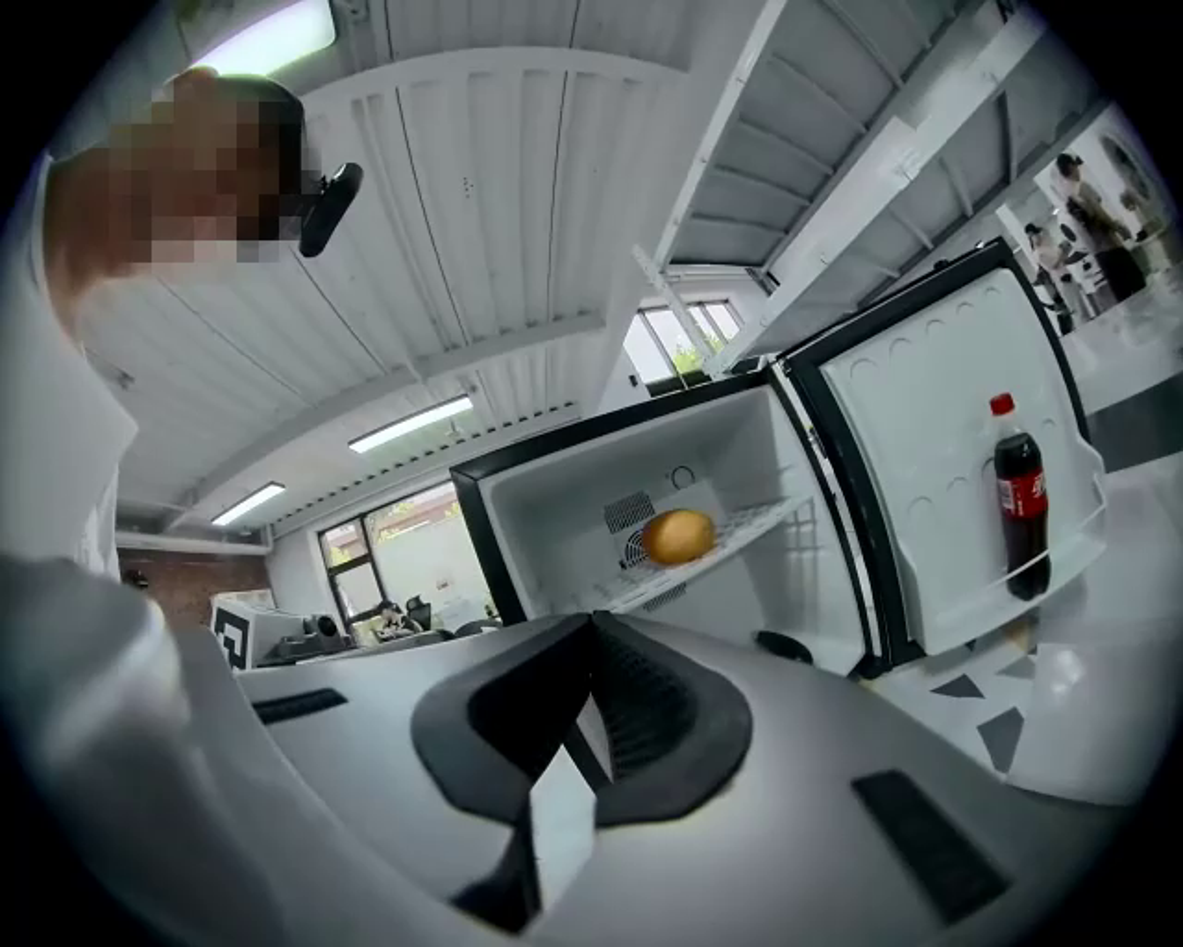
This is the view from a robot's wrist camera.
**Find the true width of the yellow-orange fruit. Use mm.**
82

